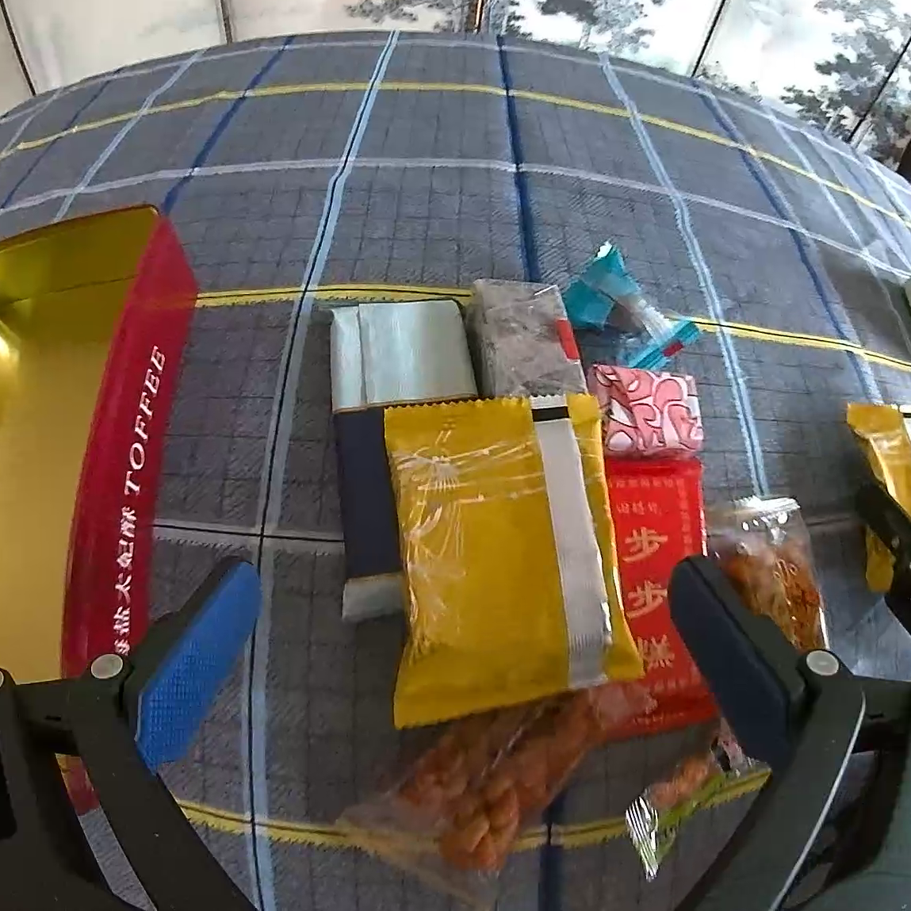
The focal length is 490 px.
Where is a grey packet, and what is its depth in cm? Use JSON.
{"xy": [527, 337], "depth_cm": 17.9}
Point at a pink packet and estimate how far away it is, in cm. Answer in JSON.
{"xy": [646, 408], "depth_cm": 17.3}
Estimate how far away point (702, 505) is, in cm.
17.1
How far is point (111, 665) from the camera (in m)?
0.061
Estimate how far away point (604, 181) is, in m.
0.272
